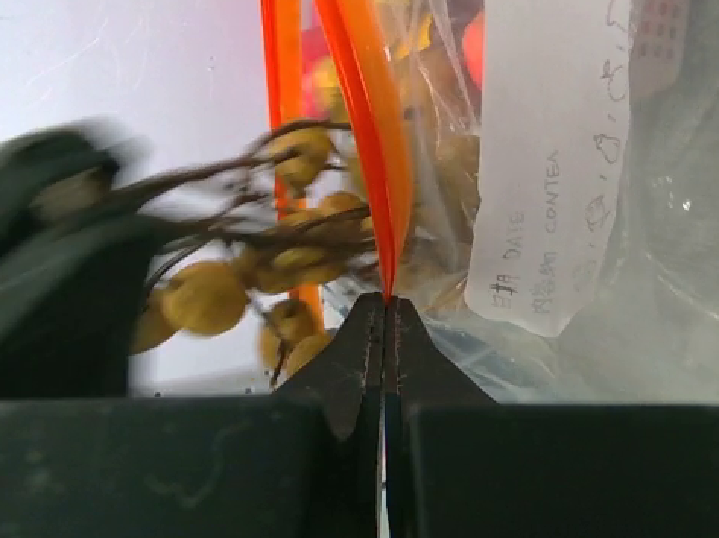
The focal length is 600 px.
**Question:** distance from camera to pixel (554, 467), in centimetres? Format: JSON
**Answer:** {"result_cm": 3.3}

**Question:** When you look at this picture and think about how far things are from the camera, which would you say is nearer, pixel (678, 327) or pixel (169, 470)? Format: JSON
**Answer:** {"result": "pixel (169, 470)"}

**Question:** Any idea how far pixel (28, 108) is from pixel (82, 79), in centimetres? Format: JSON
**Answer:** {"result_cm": 7.7}

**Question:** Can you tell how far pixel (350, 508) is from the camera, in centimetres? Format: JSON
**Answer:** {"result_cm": 6.2}

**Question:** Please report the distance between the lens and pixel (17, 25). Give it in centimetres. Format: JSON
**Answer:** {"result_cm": 74.9}

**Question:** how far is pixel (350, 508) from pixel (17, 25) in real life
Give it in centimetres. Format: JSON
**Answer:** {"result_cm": 87.3}

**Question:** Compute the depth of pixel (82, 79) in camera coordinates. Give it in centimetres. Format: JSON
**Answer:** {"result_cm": 79.1}

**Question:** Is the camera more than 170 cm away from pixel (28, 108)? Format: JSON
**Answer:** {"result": false}

